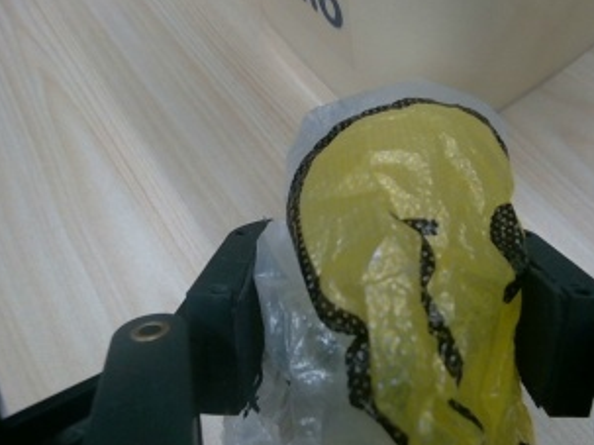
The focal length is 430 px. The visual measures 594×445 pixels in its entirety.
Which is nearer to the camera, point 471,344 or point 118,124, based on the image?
point 471,344

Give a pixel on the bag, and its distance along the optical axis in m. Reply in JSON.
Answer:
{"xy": [406, 232], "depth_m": 0.070}

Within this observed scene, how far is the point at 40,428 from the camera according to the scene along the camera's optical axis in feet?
0.219

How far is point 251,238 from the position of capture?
92 mm

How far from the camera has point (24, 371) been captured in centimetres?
16.7

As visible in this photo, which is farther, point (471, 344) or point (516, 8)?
point (516, 8)

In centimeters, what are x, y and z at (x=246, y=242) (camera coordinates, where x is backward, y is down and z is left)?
(-9.1, 0.4, 1.0)

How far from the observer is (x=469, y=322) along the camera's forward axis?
0.068 m

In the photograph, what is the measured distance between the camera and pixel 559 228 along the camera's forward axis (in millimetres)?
158

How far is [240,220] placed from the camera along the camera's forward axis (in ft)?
0.593

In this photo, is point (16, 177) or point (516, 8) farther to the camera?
point (16, 177)

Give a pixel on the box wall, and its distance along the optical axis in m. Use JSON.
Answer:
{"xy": [455, 38], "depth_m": 0.128}

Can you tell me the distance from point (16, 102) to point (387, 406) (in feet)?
0.794

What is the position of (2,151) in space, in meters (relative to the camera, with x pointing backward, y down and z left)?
(-0.215, -0.033, 0.138)

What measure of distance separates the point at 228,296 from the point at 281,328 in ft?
0.036

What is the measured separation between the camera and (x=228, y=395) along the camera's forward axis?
76 mm

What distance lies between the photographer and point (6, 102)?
22.9cm

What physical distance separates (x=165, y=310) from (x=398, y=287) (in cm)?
12.3

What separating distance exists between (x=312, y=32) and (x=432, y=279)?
14.7cm
